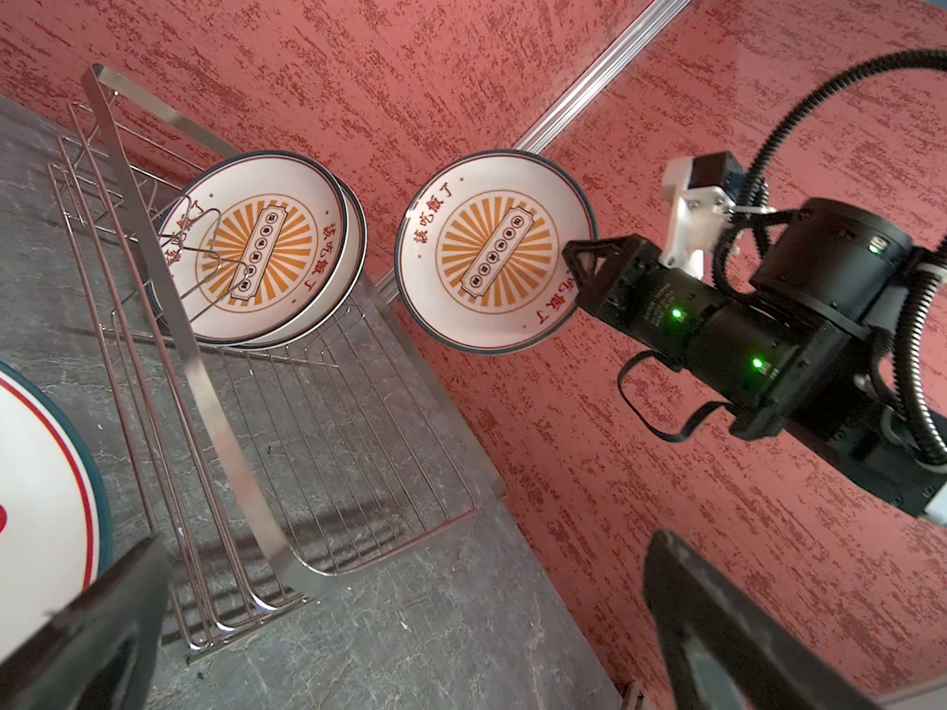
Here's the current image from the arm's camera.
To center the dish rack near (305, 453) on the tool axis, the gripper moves 90 mm left and 244 mm down.
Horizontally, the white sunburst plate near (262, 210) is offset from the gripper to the left.
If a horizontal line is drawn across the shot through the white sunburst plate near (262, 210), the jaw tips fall below it.
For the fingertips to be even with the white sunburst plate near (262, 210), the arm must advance 360 mm.
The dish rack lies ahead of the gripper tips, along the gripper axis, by 276 mm.
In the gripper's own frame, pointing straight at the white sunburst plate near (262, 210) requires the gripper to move down.
